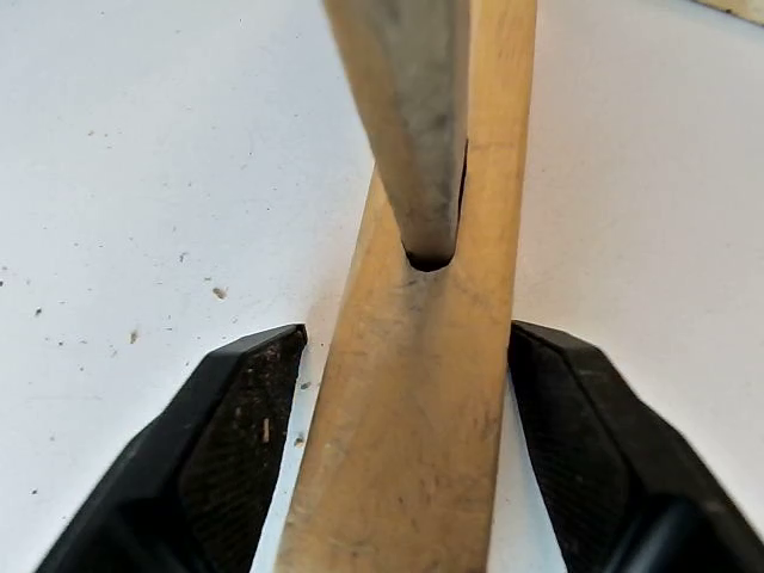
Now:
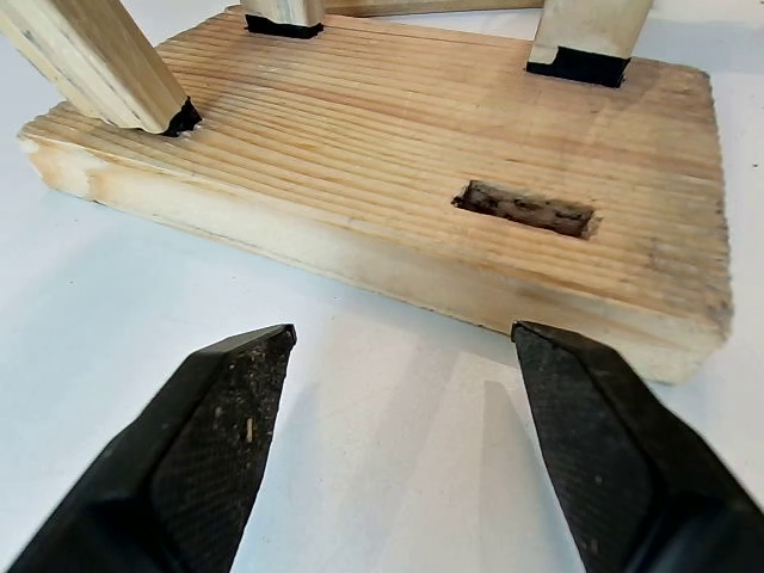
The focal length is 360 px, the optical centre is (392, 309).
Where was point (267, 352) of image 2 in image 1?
on the gripper
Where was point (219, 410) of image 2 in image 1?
on the gripper
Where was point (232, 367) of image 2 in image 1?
on the gripper
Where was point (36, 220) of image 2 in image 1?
out of view
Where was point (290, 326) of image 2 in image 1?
on the gripper
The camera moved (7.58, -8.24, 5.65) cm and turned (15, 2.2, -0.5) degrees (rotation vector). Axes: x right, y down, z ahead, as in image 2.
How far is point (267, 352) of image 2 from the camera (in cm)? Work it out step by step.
In image 1: it moves with the camera, so can't triangulate
Depth by eye ≈ 8.3 cm
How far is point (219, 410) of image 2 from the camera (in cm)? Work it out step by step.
In image 1: it moves with the camera, so can't triangulate
Depth by eye ≈ 6.4 cm
